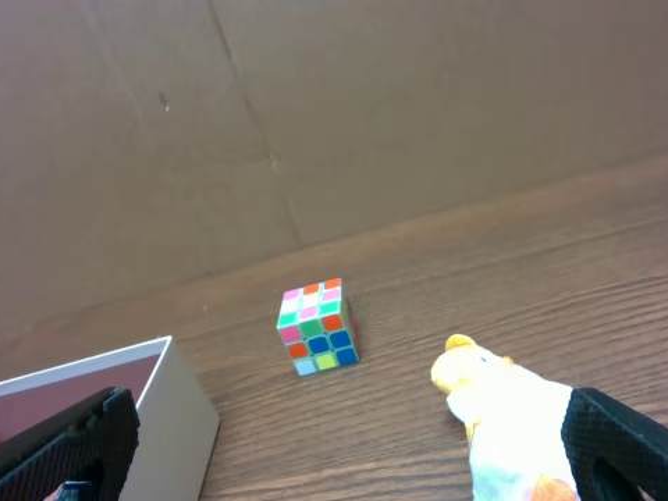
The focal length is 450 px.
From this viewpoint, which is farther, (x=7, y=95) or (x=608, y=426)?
(x=7, y=95)

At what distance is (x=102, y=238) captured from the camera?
2.106ft

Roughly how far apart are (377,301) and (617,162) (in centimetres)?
38.6

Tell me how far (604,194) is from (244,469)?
485mm

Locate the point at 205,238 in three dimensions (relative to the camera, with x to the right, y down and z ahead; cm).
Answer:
(-18.1, -1.7, 64.0)

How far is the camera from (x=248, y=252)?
649 mm

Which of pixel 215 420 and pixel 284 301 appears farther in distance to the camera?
pixel 284 301

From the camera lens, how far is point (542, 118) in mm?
559

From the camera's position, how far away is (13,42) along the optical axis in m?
0.53

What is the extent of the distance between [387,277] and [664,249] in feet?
0.87

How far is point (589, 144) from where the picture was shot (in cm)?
57.2

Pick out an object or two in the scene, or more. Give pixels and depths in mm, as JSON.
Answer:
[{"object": "white-and-yellow duck toy", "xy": [508, 418], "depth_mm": 233}, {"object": "colourful cube", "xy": [316, 327], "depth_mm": 377}]

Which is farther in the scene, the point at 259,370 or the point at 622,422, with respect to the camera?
the point at 259,370

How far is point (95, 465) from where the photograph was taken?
3.25 inches

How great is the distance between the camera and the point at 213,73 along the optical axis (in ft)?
1.78

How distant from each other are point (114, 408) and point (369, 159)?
0.53 metres

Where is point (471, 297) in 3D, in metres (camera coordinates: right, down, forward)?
(0.130, 0.044, 0.426)

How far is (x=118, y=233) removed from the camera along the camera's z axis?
638 mm
